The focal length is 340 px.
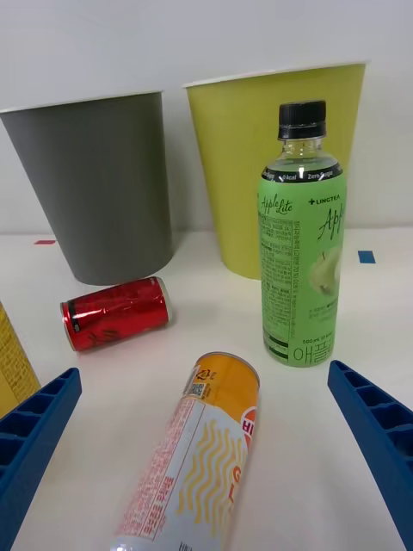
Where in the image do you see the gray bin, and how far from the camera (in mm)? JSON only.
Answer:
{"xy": [103, 185], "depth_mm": 398}

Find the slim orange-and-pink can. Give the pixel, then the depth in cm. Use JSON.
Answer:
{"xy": [196, 454], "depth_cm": 18.2}

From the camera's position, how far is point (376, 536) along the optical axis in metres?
0.182

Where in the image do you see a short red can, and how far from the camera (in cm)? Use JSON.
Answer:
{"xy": [116, 312], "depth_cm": 33.1}

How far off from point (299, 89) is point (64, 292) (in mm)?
376

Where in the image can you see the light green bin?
[272, 156]

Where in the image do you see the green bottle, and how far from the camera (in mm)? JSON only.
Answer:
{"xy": [301, 242], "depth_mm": 236}

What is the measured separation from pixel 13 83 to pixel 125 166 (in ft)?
1.051

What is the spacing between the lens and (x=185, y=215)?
0.603 metres

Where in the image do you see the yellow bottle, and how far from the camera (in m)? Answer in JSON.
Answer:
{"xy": [13, 362], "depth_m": 0.213}

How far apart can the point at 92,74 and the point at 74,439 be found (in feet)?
1.663

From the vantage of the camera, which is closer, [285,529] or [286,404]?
[285,529]

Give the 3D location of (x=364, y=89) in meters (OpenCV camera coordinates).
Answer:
(0.212, -0.248, 0.445)

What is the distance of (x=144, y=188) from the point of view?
427 millimetres

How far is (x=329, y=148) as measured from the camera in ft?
1.157

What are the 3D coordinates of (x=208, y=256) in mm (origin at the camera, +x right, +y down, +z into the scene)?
(5, -31, 517)

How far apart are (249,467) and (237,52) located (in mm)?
489

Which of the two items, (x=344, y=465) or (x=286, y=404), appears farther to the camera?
(x=286, y=404)

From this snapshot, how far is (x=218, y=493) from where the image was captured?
0.172 metres

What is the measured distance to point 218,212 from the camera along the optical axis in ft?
1.410

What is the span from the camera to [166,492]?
0.163 metres

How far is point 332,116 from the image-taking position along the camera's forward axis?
33.6 cm
